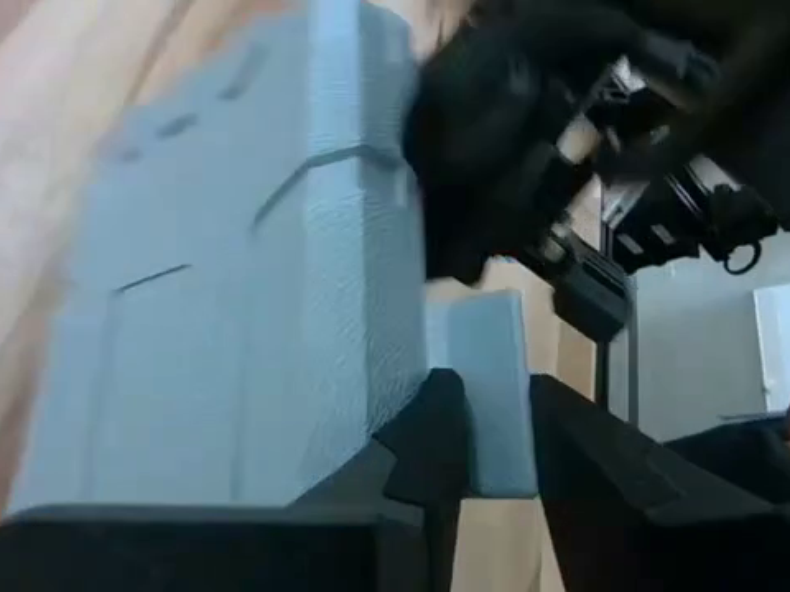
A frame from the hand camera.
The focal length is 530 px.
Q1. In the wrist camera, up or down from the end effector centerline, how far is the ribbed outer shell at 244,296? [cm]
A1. up by 1.5

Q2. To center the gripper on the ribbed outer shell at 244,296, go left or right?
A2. left

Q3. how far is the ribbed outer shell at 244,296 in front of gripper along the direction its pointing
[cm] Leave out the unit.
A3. 1.6

